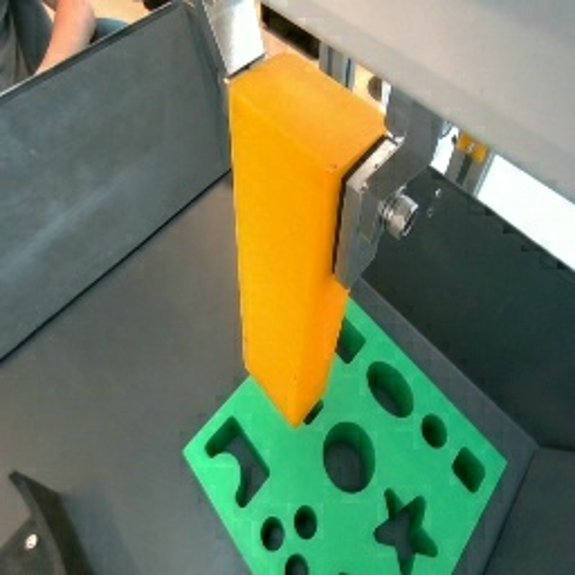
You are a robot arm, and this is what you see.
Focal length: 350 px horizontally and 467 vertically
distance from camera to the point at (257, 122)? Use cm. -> The depth is 12.1 cm.
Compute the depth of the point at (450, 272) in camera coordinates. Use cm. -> It's roughly 41.4 cm from the lens.
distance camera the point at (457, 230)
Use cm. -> Approximately 39.3 cm.
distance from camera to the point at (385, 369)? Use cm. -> Roughly 40.4 cm from the viewpoint.
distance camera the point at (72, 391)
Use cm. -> 43.8 cm.
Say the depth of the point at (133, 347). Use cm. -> I'd estimate 46.5 cm.
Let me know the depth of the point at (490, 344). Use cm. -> That's 40.6 cm.
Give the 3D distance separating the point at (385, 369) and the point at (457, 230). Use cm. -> The distance is about 14.3 cm.
